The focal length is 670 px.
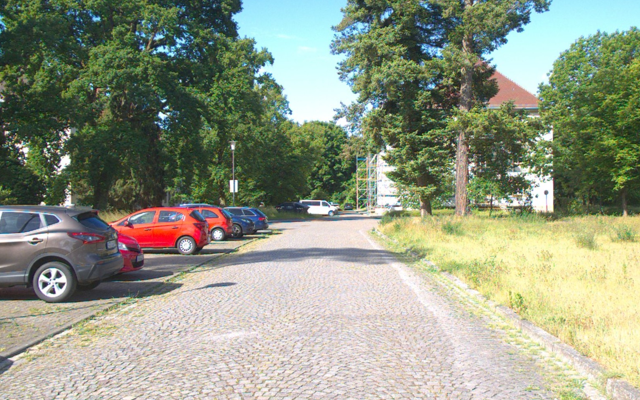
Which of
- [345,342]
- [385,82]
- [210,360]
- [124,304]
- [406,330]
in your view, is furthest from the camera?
[385,82]

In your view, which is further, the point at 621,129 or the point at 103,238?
the point at 621,129

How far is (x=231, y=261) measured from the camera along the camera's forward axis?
19.8m

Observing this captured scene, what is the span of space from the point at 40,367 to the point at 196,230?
15.0 meters

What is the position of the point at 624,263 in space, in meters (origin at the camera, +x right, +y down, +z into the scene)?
(7.03, 1.40, 15.10)

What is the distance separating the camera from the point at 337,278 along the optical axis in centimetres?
1400

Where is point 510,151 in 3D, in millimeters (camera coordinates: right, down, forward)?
(12929, -3106, 44838)

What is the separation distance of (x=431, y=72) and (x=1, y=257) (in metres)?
34.0

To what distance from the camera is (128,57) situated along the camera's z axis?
4845cm

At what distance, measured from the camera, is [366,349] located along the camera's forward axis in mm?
7232

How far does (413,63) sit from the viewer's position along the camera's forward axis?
42.5 metres

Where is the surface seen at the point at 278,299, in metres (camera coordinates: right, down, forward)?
(-0.67, 1.55, 11.04)

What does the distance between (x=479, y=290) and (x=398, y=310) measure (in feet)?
7.93

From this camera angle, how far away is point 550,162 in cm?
6600

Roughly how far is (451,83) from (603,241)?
81.8 ft

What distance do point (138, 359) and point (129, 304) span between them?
4.97 meters

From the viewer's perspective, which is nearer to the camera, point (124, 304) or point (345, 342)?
point (345, 342)

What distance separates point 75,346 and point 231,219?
22.0 metres

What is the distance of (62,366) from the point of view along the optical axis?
7.06 m

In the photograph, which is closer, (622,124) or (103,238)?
(103,238)

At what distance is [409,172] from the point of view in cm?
4339

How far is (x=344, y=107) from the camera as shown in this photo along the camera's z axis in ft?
161

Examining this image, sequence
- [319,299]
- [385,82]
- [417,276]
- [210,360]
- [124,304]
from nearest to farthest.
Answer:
[210,360] → [319,299] → [124,304] → [417,276] → [385,82]
